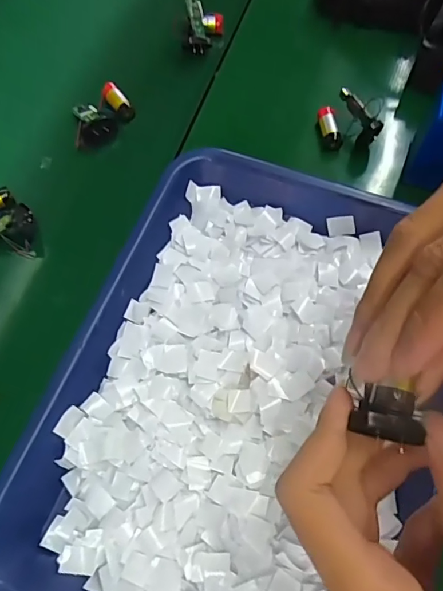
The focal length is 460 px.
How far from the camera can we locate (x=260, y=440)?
0.975ft

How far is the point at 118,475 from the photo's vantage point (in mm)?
293

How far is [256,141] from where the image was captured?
0.633 meters

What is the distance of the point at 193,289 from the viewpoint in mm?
344

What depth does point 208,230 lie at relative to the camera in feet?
1.208

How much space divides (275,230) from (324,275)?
0.055 meters

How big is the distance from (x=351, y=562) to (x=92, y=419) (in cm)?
21.1

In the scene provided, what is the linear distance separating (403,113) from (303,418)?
0.332 metres

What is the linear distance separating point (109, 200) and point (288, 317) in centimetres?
64.1

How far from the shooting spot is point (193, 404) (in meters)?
0.308

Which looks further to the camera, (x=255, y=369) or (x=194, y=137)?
(x=194, y=137)

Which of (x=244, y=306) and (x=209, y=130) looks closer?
(x=244, y=306)

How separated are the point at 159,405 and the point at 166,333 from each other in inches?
2.02

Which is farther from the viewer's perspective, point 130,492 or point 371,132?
point 371,132

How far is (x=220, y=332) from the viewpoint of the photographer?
1.078 feet

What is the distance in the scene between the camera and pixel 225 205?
37.8 cm

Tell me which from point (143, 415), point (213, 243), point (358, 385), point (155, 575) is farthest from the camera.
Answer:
point (213, 243)

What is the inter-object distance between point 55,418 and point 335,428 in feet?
0.653

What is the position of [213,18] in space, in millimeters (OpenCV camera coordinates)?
(-8, -275, 454)

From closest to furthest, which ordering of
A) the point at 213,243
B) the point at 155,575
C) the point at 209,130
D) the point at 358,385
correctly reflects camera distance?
the point at 358,385, the point at 155,575, the point at 213,243, the point at 209,130

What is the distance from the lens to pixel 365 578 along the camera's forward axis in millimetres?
135

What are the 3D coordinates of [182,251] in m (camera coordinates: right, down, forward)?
(-0.030, -0.035, 0.358)

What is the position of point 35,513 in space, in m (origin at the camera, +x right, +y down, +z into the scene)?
(-0.121, 0.142, 0.297)
